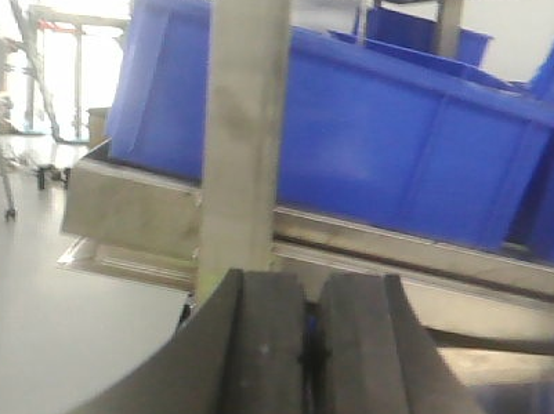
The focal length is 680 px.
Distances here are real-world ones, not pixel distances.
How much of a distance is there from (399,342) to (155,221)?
556 mm

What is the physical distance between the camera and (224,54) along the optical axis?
55.3cm

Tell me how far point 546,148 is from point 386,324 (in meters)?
0.710

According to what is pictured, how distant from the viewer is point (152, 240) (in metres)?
0.643

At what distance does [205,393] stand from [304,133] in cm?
60.8

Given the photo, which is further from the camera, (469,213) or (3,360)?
(3,360)

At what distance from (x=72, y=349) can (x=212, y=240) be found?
1.603m

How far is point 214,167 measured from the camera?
1.892 ft

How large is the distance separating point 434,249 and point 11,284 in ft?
6.933

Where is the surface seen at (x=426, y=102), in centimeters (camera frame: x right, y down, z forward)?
(15.2, -10.6, 68.5)

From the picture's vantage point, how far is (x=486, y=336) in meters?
0.635

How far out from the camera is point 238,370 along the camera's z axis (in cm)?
9.2

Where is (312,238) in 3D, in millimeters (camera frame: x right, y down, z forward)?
(34, 29, 649)

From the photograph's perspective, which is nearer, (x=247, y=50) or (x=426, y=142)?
(x=247, y=50)

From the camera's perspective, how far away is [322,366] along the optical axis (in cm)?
9.3

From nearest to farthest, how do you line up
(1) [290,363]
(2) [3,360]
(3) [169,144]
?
1. (1) [290,363]
2. (3) [169,144]
3. (2) [3,360]

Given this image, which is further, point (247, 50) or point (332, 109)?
point (332, 109)

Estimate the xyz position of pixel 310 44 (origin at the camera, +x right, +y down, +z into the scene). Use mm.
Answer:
(32, -157, 646)

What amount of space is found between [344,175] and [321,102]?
0.081 metres

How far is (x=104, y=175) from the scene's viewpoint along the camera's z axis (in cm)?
63.0

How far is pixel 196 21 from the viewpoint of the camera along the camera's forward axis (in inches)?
24.80

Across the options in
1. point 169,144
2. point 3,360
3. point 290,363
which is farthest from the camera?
point 3,360

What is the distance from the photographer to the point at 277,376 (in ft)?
0.298
